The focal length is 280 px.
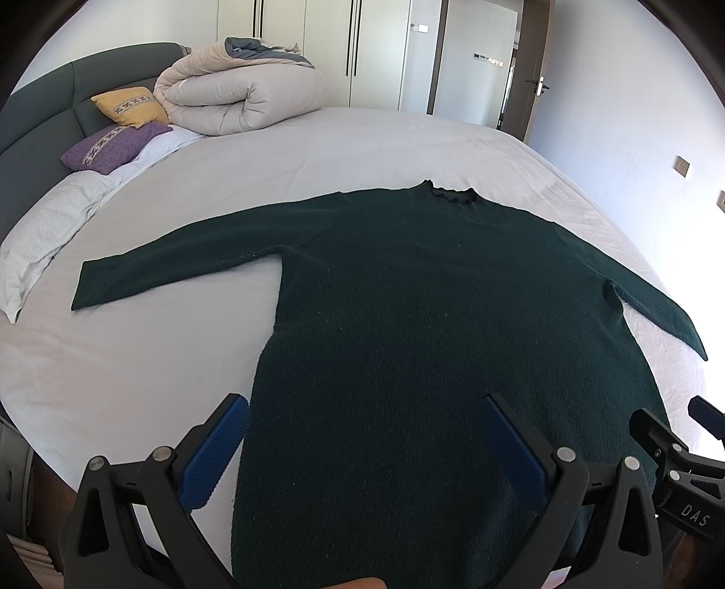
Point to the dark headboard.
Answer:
[45,108]

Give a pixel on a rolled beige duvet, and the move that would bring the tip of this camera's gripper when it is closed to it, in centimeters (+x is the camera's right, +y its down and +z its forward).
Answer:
(244, 99), offset (-50.3, -94.9, 74.3)

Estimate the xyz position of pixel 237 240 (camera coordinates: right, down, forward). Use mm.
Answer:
(-160, -89, 327)

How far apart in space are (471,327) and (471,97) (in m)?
3.031

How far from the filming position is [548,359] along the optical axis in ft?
0.712

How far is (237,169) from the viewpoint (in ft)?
1.857

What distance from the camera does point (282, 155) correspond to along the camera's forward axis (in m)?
0.602

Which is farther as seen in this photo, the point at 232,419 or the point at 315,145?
the point at 315,145

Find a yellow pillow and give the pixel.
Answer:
[129,106]

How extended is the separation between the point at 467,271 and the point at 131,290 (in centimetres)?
42.6

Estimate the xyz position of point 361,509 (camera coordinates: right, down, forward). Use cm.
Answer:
(0.1, 12.8, 14.4)

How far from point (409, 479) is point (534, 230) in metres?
0.404

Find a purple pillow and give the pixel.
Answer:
(113, 145)

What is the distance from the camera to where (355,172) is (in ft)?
1.612

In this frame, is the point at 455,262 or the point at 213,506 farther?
the point at 455,262

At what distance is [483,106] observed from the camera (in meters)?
2.154

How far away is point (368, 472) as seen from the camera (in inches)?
6.35

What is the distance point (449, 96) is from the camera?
1.987 m

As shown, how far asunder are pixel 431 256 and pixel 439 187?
228 mm

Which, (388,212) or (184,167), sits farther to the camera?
(184,167)

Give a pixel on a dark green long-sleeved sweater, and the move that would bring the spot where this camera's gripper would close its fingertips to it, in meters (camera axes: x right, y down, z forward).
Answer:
(408, 317), offset (0.042, -0.028, 0.113)

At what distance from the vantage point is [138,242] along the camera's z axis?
0.369 m
